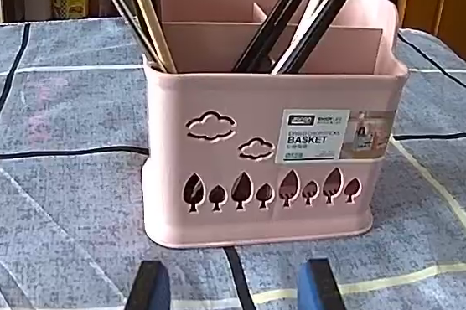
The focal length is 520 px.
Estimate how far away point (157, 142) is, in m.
0.274
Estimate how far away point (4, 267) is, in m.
0.265
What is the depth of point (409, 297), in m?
0.274
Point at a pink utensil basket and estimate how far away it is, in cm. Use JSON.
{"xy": [254, 157], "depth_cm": 28.4}
